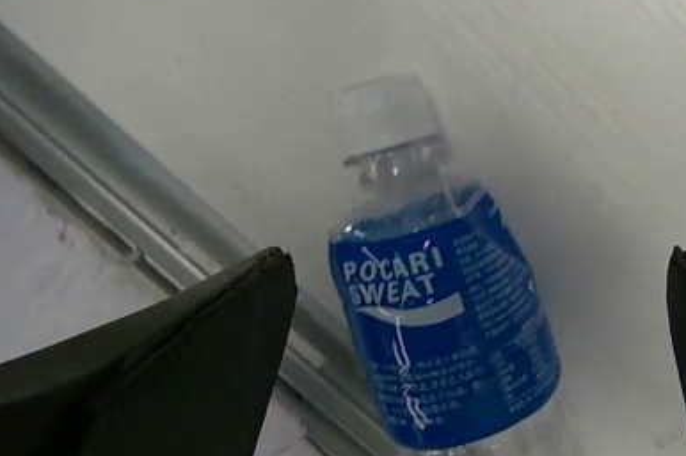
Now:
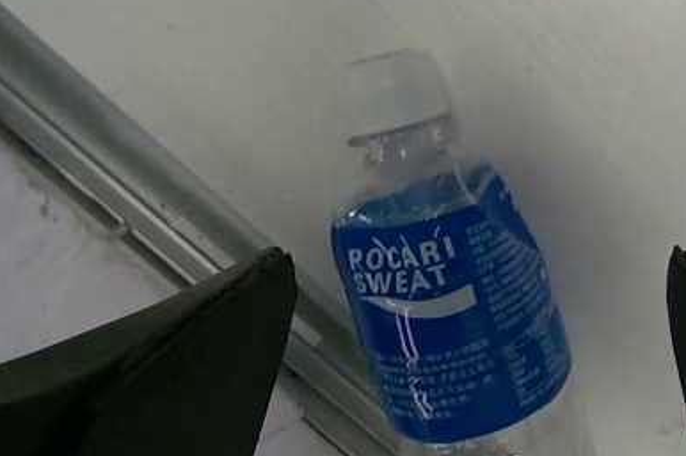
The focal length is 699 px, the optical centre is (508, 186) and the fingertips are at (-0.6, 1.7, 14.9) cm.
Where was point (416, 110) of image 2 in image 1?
[407, 131]
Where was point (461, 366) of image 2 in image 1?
[450, 372]
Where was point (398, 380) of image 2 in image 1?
[392, 388]
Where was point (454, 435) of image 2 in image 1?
[446, 442]
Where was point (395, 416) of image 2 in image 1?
[390, 425]
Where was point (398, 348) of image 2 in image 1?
[392, 356]
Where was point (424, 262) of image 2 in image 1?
[413, 272]
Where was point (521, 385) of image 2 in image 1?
[510, 392]
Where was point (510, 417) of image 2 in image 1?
[500, 423]
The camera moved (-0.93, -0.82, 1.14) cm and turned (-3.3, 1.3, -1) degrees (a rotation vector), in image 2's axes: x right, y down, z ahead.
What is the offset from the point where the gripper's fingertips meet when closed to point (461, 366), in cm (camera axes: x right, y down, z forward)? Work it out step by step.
In image 1: (450, 372)
Lens distortion: small
Without the rotation = (450, 372) rotated by (3.3, -1.3, 1) degrees = (432, 329)
Shift in y = 329 − 366 = -37 px
Pixels from centre = 329 − 186 = 143 px
Depth = (focal length × move down − pixels from centre × move ahead) ÷ shift = (699 × (-0.82) − 143 × 1.14) ÷ (-37) = (-573.18 − 163.02) ÷ (-37) = -736.2 ÷ (-37) = 19.9 cm
Right of the camera = (x − centre x) × depth ÷ focal length = (461 − 508) × 19.9 ÷ 699 = -1.3 cm
Down from the camera = (y − centre y) × depth ÷ focal length = (366 − 186) × 19.9 ÷ 699 = 5.1 cm
Offset = (right, down, depth) − fingertips = (-1.3, 5.1, 19.9) − (-0.6, 1.7, 14.9) = (-0.7, 3.4, 5.0) cm
Between the fingers? no
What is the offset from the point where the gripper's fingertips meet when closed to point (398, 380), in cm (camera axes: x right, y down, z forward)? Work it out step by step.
In image 1: (392, 388)
Lens distortion: small
Without the rotation = (392, 388) rotated by (3.3, -1.3, 1) degrees = (374, 344)
Shift in y = 344 − 380 = -36 px
Pixels from centre = 344 − 186 = 158 px
Depth = (focal length × move down − pixels from centre × move ahead) ÷ shift = (699 × (-0.82) − 158 × 1.14) ÷ (-36) = (-573.18 − 180.12) ÷ (-36) = -753.3 ÷ (-36) = 20.9 cm
Right of the camera = (x − centre x) × depth ÷ focal length = (398 − 508) × 20.9 ÷ 699 = -3.3 cm
Down from the camera = (y − centre y) × depth ÷ focal length = (380 − 186) × 20.9 ÷ 699 = 5.8 cm
Offset = (right, down, depth) − fingertips = (-3.3, 5.8, 20.9) − (-0.6, 1.7, 14.9) = (-2.7, 4.1, 6.0) cm
Between the fingers? no
